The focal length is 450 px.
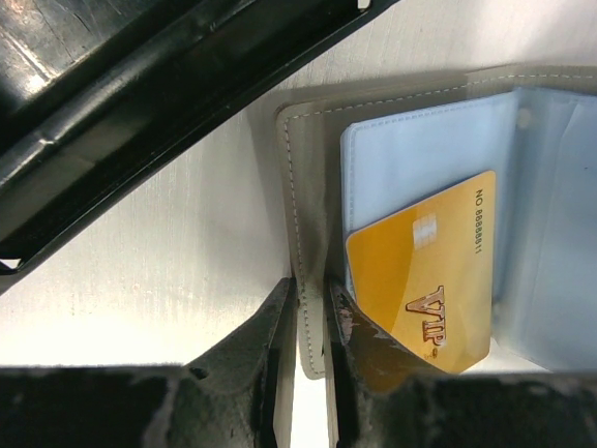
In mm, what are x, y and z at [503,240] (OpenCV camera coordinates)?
(74, 6, 158)

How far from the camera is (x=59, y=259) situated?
0.424ft

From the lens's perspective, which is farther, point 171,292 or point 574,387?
point 171,292

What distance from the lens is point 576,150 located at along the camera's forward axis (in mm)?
129

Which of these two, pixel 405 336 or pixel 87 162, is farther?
pixel 405 336

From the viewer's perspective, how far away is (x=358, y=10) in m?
0.09

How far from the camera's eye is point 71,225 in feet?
0.30

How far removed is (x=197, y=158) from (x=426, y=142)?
0.07 m

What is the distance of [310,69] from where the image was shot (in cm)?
12.1

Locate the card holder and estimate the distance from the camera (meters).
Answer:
[303,185], 0.133 meters

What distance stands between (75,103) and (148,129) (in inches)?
0.58

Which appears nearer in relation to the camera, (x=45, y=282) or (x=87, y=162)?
(x=87, y=162)

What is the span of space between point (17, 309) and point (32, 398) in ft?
0.39

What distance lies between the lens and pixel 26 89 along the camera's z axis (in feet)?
0.35

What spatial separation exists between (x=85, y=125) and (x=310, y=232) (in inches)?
3.01

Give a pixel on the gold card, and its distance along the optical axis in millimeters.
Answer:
(422, 279), 144 millimeters

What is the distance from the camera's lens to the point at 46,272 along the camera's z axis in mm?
130

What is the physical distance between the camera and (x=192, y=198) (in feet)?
0.43

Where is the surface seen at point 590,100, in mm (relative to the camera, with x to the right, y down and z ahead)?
(83, -35, 124)
